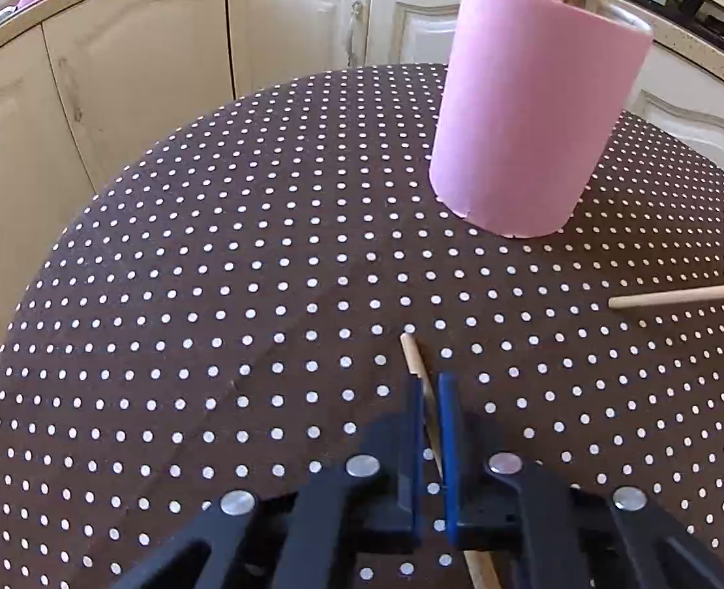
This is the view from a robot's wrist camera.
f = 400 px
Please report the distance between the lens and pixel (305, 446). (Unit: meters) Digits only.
0.122
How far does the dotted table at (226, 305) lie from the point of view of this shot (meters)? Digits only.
0.153
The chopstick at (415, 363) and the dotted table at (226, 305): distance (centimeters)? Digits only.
7.6
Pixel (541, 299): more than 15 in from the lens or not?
no
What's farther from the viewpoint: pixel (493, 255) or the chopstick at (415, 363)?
pixel (493, 255)
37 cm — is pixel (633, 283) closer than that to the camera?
yes
